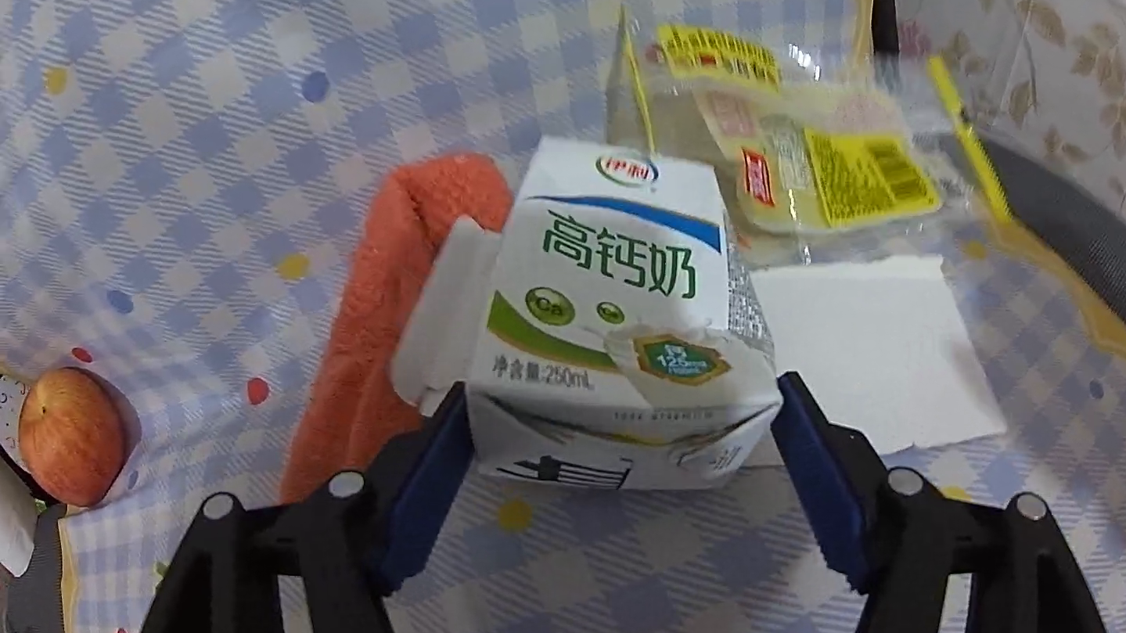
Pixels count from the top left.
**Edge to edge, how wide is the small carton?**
0.068 m

